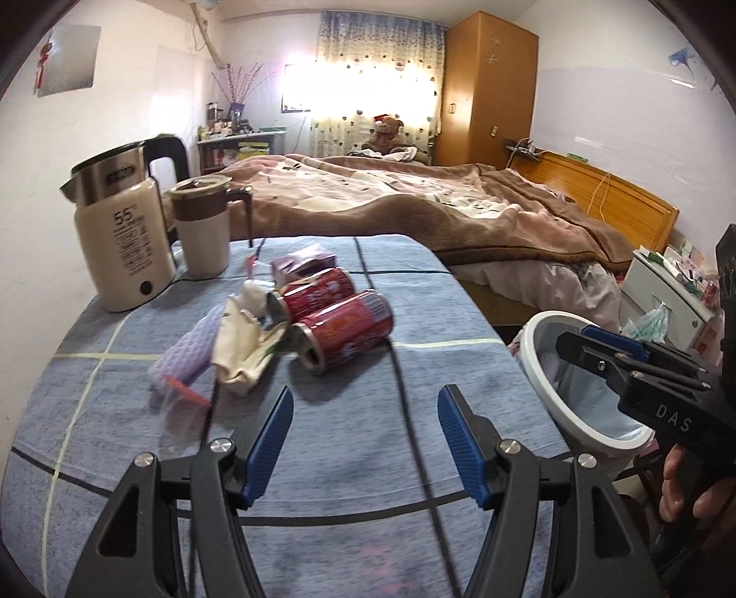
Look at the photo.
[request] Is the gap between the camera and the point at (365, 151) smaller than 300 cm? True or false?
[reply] True
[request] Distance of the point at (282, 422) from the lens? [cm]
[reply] 10.4 cm.
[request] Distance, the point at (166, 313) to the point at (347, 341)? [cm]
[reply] Around 23.6 cm.
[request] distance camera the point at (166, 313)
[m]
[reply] That's 0.286 m.
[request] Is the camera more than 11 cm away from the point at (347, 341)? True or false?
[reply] True
